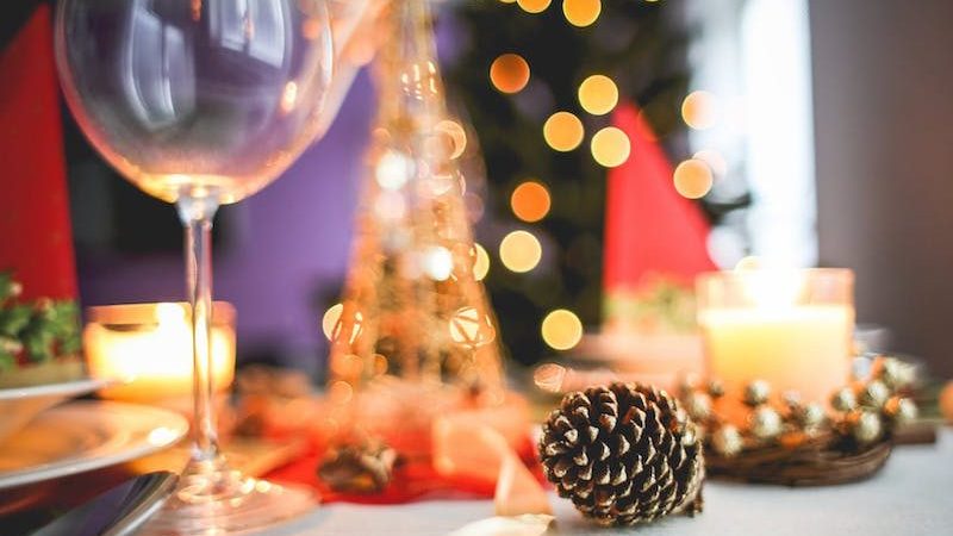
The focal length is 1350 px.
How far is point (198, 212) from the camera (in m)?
0.530
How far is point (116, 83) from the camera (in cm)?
49.0
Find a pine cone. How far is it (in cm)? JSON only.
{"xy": [623, 454], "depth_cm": 48.6}
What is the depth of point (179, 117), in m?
0.492
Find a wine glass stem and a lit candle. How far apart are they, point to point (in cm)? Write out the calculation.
Wine glass stem: at (200, 321), depth ≈ 52.7 cm
Lit candle: at (778, 329), depth ≈ 60.0 cm
Gap across the image ≈ 24.2 cm
Depth gap = 60.0 − 52.7 = 7.3 cm
Total distance = √(gap across the image² + depth gap²) = √(24.2² + 7.3²) = 25.3 cm
